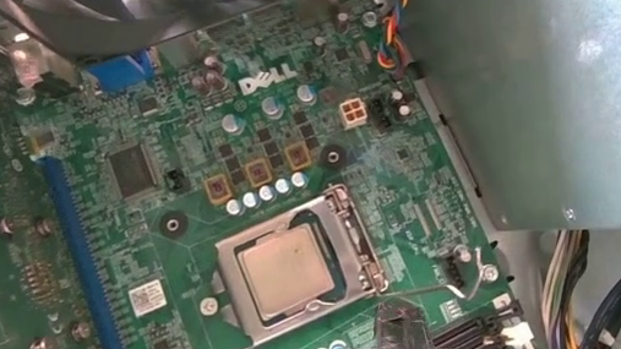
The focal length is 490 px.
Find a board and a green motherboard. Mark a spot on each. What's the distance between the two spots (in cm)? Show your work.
Board: at (159, 127), depth ≈ 21.7 cm
Green motherboard: at (284, 115), depth ≈ 22.5 cm
Offset across the image ≈ 5.5 cm
Depth offset = 22.5 - 21.7 = 0.8 cm
Distance = √(offset across the image² + depth offset²) = √(5.5² + 0.8²) = 5.6 cm
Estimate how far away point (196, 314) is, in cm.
20.2
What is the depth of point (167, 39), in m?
0.174
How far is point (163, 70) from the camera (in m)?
0.222
